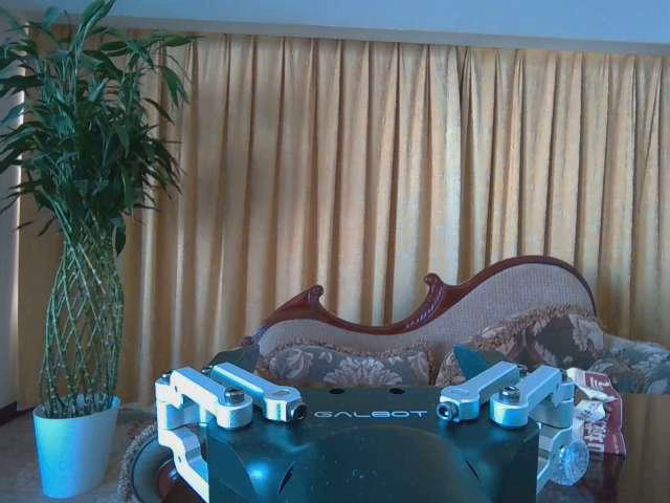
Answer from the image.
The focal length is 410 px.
**Work out how far the surface at (385, 118) is from the camera's viewpoint.
A) 144 cm B) 250 cm**
B)

**Between the surface at (628, 248) and the surface at (48, 422), which is at greater depth?
A) the surface at (48, 422) B) the surface at (628, 248)**
B)

**depth from camera for the surface at (244, 169)
A) 249 cm B) 499 cm**
A)

**Check: the surface at (426, 375) nearer than 300 cm to camera?
A) No B) Yes**
B)

**Judging from the image, how far is the surface at (46, 141) from the surface at (48, 422)?
A) 114 cm B) 47 cm C) 73 cm**
A)

**What's the camera depth reading for the surface at (617, 179)?
A) 257 cm B) 465 cm C) 142 cm D) 843 cm**
A)

**Where along the depth axis is the surface at (46, 141), counting from the camera?
A) 591 cm B) 312 cm C) 165 cm D) 1118 cm**
C)

